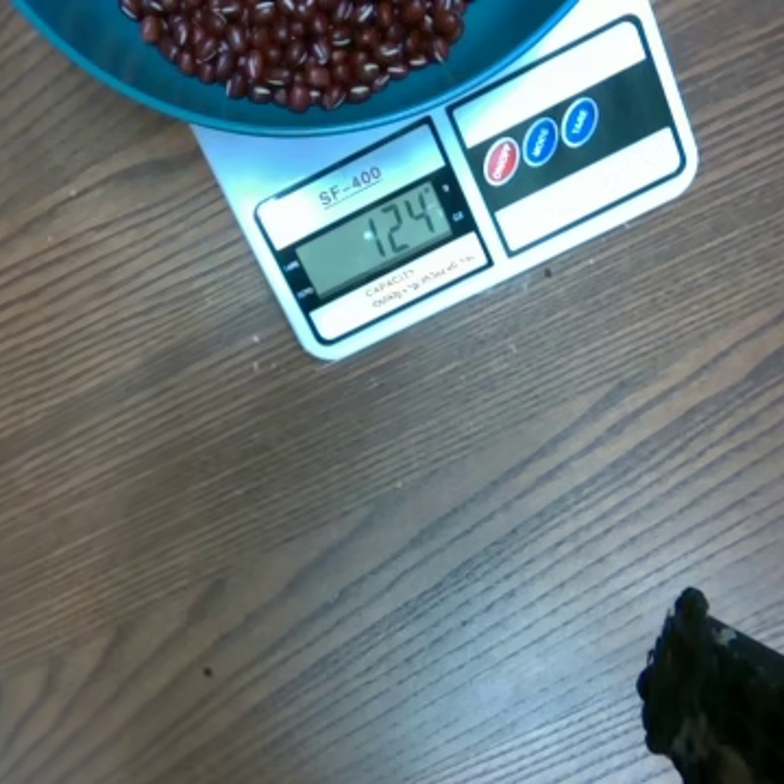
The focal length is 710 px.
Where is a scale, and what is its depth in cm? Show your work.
Position in the image: (401, 214)
Edges: (253, 247), (681, 107)
Span in the image = √((681 - 253)² + (247 - 107)²) = 450 px
True span ≈ 15.4 cm
Depth = focal length × true span / span in the image = 710 × 15.4 / 450 = 24.3 cm
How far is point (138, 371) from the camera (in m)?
0.279
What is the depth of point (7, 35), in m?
0.259
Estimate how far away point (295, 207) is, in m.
0.246
